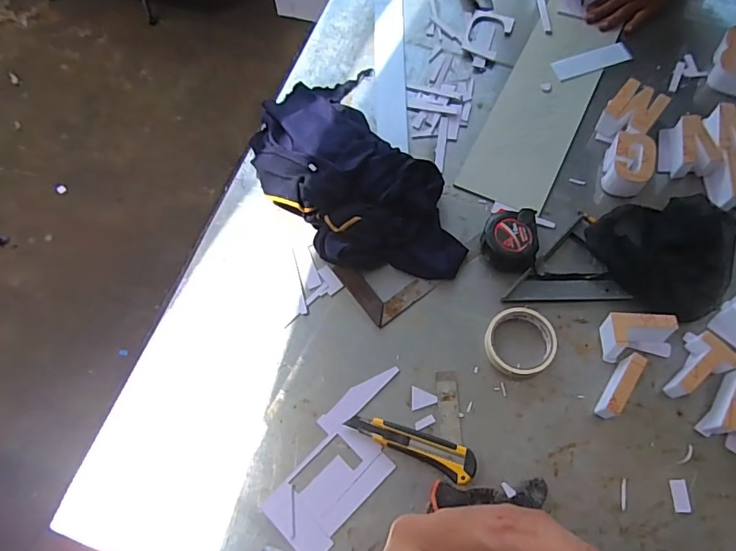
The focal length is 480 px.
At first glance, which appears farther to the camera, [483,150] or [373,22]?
[373,22]

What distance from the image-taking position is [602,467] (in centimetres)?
56.6

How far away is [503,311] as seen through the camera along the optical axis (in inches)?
25.40

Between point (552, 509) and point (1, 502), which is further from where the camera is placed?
point (1, 502)

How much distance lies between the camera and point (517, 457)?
22.72 inches

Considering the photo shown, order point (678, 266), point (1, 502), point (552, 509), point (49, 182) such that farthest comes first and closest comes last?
point (49, 182)
point (1, 502)
point (678, 266)
point (552, 509)

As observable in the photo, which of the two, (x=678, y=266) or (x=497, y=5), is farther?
(x=497, y=5)

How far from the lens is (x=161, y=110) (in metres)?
1.834

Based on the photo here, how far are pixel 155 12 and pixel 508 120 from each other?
184.6 cm

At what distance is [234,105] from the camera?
1.839m

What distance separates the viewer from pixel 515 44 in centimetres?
86.0

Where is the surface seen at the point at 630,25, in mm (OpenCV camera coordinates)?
(468, -444, 857)

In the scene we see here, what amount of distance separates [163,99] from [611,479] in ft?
6.274

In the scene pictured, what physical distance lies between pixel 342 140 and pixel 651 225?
0.465m

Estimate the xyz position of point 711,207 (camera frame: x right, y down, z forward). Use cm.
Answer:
(51.4, -10.1, 69.4)

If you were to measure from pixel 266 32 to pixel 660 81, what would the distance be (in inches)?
67.71

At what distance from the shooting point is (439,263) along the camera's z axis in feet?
2.259

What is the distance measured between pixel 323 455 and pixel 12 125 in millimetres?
1956

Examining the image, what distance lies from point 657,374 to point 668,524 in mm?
185

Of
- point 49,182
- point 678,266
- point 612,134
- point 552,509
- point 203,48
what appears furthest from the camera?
point 203,48

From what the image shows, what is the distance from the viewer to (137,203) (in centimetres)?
179.3

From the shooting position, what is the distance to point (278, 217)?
0.747 metres

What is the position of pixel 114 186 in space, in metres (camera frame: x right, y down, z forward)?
(-0.876, -0.306, 1.787)
